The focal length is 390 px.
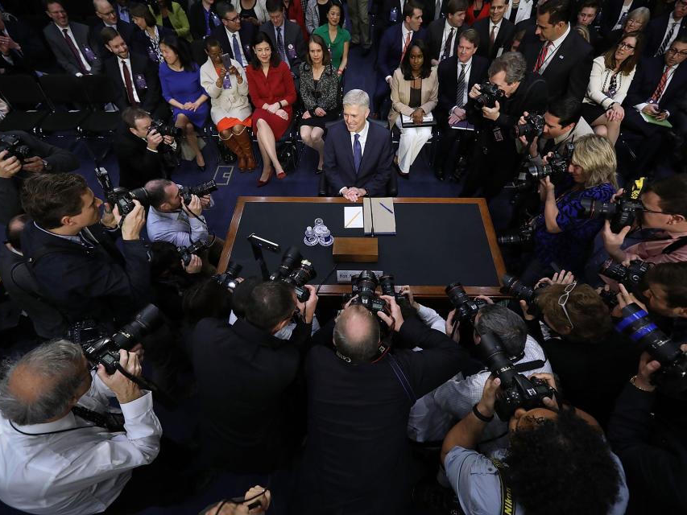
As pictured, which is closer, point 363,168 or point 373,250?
point 373,250

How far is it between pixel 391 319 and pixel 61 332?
2.03 meters

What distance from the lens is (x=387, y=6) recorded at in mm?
6330

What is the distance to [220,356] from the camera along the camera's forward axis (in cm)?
183

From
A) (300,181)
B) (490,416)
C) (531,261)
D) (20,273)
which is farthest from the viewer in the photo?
(300,181)

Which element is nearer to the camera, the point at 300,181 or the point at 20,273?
the point at 20,273

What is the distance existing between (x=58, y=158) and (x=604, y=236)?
410 cm

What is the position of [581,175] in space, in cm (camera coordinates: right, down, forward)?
(166, -58, 266)

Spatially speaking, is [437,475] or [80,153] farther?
[80,153]

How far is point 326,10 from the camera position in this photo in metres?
6.12

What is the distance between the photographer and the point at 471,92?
3.41 meters

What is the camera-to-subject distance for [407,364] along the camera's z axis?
6.02 feet

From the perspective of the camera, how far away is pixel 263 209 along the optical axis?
3268 mm

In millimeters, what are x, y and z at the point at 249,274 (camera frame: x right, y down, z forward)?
(-671, 124, 2778)

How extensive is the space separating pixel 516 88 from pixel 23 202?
370 cm

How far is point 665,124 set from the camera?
13.7 ft

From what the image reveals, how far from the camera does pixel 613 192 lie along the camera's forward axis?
257 cm

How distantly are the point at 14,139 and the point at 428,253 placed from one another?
2999 millimetres

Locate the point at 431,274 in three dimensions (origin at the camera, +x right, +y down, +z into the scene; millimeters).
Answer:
(631, 125, 2758)

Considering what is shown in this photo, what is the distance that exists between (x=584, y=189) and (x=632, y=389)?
4.76 ft

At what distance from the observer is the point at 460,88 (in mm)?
4397

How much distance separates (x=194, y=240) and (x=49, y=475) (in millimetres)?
1821

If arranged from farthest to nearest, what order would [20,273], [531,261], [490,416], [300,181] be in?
[300,181] → [531,261] → [20,273] → [490,416]
